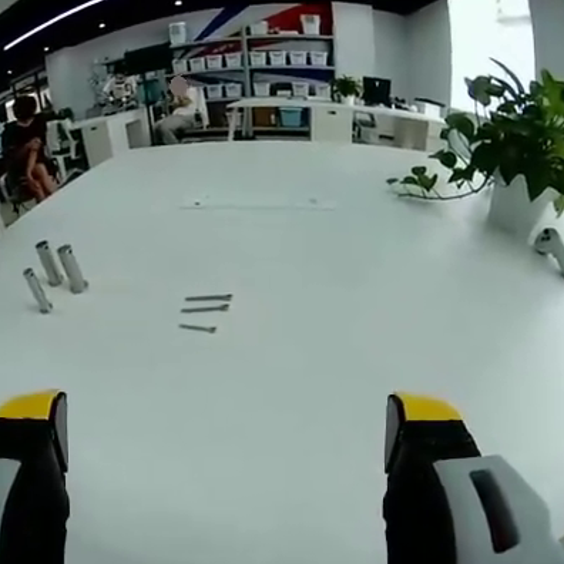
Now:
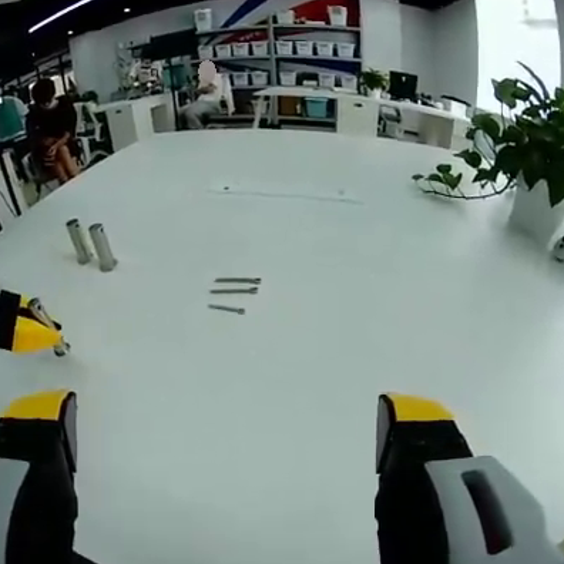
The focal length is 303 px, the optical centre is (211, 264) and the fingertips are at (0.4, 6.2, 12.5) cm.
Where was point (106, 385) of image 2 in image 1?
[78, 412]
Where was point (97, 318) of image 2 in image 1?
[69, 344]
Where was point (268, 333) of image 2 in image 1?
[242, 350]
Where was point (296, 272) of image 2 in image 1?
[270, 285]
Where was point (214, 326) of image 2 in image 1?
[187, 347]
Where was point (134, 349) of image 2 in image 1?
[105, 374]
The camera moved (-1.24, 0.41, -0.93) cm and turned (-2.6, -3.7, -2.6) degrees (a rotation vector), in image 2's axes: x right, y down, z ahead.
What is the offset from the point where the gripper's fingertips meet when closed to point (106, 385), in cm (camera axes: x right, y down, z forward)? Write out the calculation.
Same point in image 1: (78, 412)
Lens distortion: too large to triangulate
Estimated depth ≈ 25.1 cm
Right of the camera ≈ -9.7 cm
Down from the camera ≈ 11.1 cm
From the fingertips = (right, down, depth) − fingertips = (-9.7, 11.1, 25.1) − (0.4, 6.2, 12.5) = (-10.1, 4.9, 12.6) cm
Between the fingers? no
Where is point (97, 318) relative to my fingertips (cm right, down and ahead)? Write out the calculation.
Same point in image 1: (69, 344)
Lens distortion: too large to triangulate
Estimated depth ≈ 32.3 cm
Right of the camera ≈ -13.0 cm
Down from the camera ≈ 6.1 cm
From the fingertips = (right, down, depth) − fingertips = (-13.0, 6.1, 32.3) − (0.4, 6.2, 12.5) = (-13.4, -0.1, 19.8) cm
Between the fingers? no
